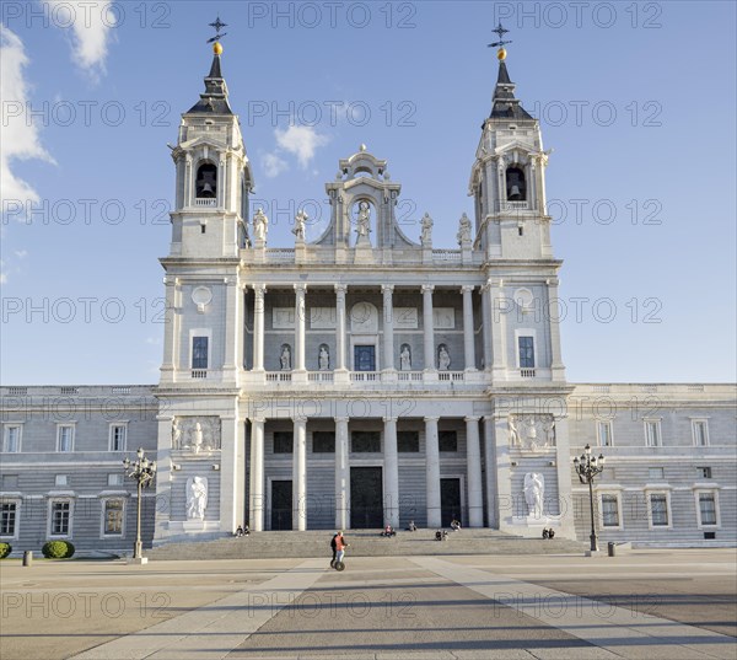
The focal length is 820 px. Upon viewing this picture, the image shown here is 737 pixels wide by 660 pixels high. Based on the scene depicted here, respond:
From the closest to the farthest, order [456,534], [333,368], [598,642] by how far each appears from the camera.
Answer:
[598,642], [456,534], [333,368]

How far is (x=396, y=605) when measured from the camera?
58.9ft

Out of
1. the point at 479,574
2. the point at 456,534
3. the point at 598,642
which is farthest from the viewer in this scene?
the point at 456,534

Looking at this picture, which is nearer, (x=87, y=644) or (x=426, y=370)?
(x=87, y=644)

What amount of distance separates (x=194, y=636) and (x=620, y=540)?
4589 cm

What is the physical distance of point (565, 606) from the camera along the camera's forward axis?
1692cm

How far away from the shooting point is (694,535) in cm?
5478

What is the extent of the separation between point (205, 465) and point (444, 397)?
15436 millimetres

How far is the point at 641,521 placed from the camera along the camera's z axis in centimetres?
5509

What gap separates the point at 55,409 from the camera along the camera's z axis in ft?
183

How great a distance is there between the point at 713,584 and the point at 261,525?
108 ft

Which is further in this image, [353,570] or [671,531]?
[671,531]

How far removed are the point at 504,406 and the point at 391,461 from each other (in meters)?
7.90

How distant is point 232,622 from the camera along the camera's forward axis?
15.6m

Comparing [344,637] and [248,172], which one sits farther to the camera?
[248,172]

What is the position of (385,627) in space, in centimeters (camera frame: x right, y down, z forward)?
(29, 524, 1450)

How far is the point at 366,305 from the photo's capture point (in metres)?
57.1

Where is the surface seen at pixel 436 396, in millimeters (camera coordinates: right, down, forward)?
(4343, 4226, 52375)

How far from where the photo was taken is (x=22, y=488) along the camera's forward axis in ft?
179

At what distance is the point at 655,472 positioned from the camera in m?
56.0

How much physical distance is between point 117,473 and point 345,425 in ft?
52.7

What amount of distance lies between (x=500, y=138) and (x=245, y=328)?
2188 cm

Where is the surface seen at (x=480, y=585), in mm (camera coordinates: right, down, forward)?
(3076, 6993, 22500)
